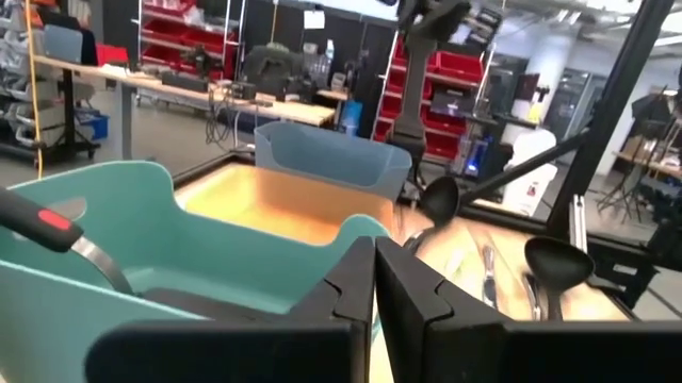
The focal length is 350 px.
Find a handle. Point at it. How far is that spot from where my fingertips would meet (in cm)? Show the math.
Where the fingertips would meet: at (375, 255), depth ≈ 11.0 cm
Handle: at (27, 218), depth ≈ 22.6 cm
Ahead = object depth - fingertip depth = 22.6 - 11.0 = 11.6 cm
Right of the fingertips ≈ -22.0 cm
Down from the fingertips ≈ -0.3 cm
Straight-line distance = √(ahead² + right² + down²) = √(11.6² + (-22.0)² + (-0.3)²) = 24.9 cm
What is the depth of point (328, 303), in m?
0.064
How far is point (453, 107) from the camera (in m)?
3.595
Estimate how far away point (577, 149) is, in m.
0.713
